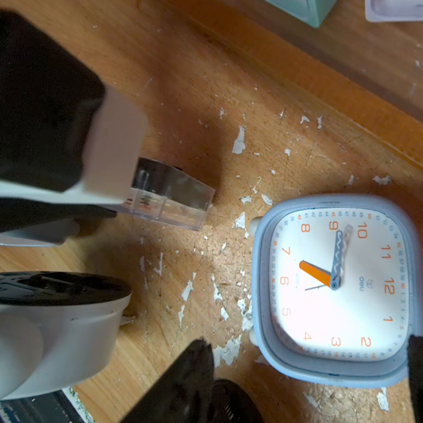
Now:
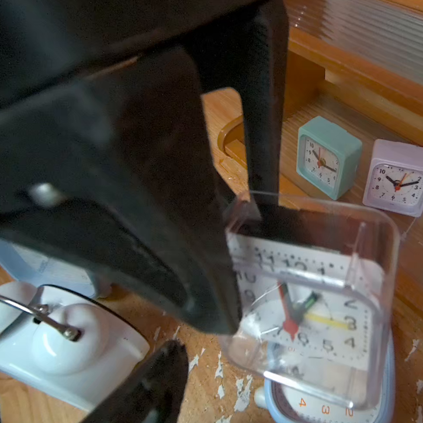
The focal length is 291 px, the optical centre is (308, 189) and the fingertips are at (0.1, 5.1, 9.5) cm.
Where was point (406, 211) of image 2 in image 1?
out of view
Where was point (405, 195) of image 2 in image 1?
out of view
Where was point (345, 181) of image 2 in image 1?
out of view
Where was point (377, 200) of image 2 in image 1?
[393, 5]
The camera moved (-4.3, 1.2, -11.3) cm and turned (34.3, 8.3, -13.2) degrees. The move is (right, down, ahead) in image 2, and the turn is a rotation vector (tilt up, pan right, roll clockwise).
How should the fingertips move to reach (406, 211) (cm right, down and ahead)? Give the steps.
In image 1: out of view, so can't triangulate
Estimated depth ~ 29.7 cm
Right of the camera ~ 10.1 cm
Down from the camera ~ 2.1 cm
Offset = (right, down, depth) - fingertips = (10.1, 2.1, 29.7) - (0.1, 5.1, 9.5) = (10.0, -3.0, 20.2) cm
Between the fingers? no
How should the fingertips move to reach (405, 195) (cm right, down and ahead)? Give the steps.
In image 1: out of view, so can't triangulate
Estimated depth ~ 28.6 cm
Right of the camera = (x - centre x) * depth / focal length = (405 - 308) * 28.6 / 291 = 9.5 cm
Down from the camera = (y - centre y) * depth / focal length = (195 - 189) * 28.6 / 291 = 0.6 cm
Offset = (right, down, depth) - fingertips = (9.5, 0.6, 28.6) - (0.1, 5.1, 9.5) = (9.4, -4.5, 19.1) cm
Between the fingers? no
